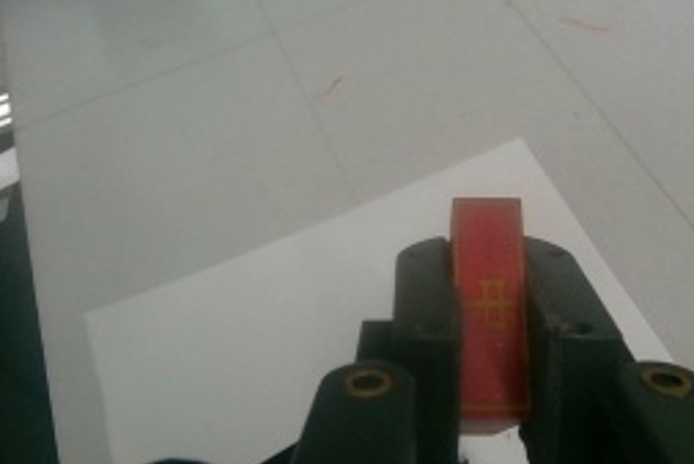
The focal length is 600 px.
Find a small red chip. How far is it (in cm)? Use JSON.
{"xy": [486, 218], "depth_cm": 9.6}
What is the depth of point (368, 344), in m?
0.083
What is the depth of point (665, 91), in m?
0.213
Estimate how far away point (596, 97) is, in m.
0.213
